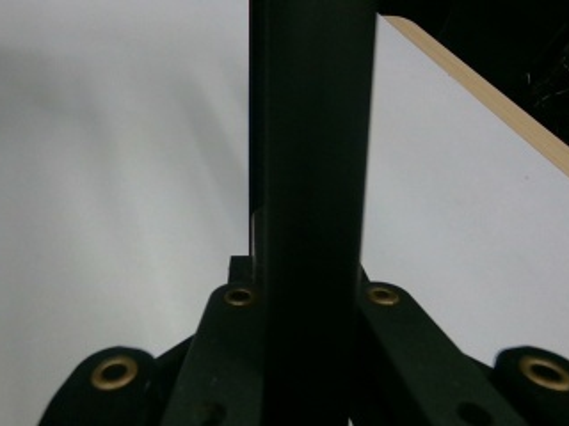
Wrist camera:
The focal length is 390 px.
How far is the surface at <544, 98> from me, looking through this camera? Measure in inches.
Roughly 69.4 inches
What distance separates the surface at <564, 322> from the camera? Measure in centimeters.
Roughly 25.7 centimeters
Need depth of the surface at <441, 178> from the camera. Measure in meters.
Roughly 0.328 meters
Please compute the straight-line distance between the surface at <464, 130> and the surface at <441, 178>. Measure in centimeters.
Roughly 9.2 centimeters
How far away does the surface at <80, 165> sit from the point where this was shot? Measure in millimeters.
Roughly 243 millimeters
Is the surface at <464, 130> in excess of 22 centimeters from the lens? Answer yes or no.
Yes
